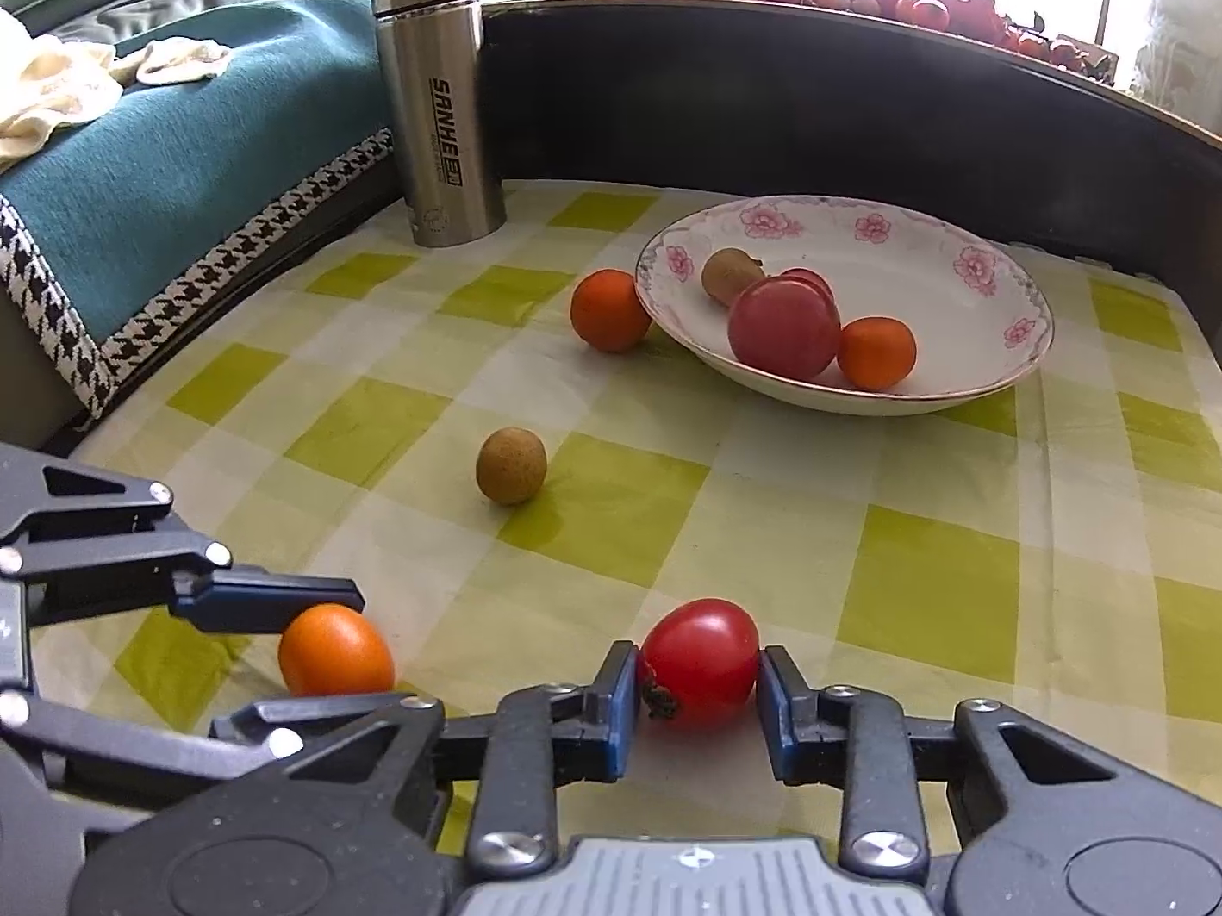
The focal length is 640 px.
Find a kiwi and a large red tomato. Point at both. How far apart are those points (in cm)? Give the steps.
Kiwi: pixel (730, 271), depth ~ 27.0 cm
Large red tomato: pixel (696, 667), depth ~ 13.3 cm
Offset in the image plane ~ 13.9 cm
Depth offset = 27.0 - 13.3 = 13.7 cm
Total distance = sqrt(offset in the image plane**2 + depth offset**2) = sqrt(13.9**2 + 13.7**2) = 19.5 cm
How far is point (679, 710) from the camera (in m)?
0.135
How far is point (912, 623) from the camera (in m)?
0.182
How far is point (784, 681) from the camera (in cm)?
11.6
